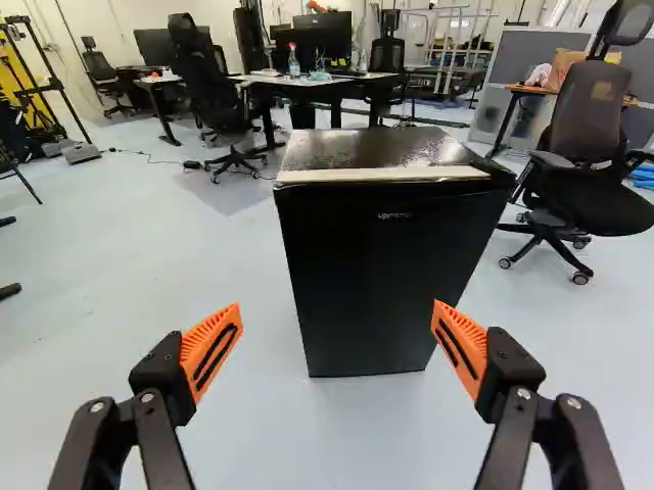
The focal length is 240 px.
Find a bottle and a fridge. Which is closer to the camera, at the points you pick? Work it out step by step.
Bottle: pixel (295, 61), depth: about 214.7 cm
Fridge: pixel (373, 271), depth: about 59.2 cm
Comparison: 59.2 < 214.7
Answer: fridge
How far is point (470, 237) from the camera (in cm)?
54.4
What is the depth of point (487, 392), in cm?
11.5
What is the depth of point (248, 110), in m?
2.074
